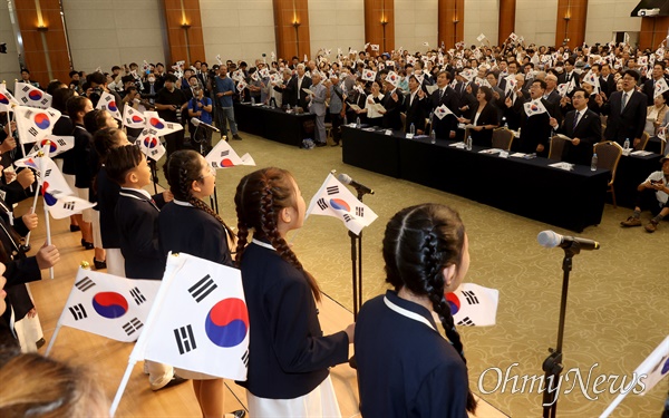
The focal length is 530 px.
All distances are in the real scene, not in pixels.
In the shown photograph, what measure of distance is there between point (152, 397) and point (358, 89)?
29.7ft

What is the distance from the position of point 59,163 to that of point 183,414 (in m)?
4.52

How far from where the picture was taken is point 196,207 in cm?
289

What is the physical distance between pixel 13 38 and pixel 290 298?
62.3ft

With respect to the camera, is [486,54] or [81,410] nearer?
[81,410]

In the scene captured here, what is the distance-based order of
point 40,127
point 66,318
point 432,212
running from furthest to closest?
1. point 40,127
2. point 66,318
3. point 432,212

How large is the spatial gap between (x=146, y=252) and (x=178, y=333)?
1.77 meters

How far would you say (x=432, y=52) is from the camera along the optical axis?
2070 centimetres

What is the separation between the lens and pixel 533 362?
13.1 ft

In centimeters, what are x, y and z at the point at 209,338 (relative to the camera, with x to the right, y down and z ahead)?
(-43, 44, 180)

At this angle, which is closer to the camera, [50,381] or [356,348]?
[50,381]

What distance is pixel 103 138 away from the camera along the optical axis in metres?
4.22

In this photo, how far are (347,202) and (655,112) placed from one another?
7389mm

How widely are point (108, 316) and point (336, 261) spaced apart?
139 inches

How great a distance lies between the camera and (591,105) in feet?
31.1

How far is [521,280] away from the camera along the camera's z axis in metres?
5.30

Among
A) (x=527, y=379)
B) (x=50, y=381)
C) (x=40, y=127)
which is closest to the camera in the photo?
(x=50, y=381)

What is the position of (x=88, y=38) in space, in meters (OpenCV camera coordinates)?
(-8.35, -5.79, 17.97)

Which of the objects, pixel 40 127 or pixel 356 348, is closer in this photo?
pixel 356 348

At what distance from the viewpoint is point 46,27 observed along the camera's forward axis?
657 inches

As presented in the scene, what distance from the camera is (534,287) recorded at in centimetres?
514

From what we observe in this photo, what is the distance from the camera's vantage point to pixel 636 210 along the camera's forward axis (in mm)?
6574

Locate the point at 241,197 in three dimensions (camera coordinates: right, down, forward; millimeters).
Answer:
(-372, -45, 2115)
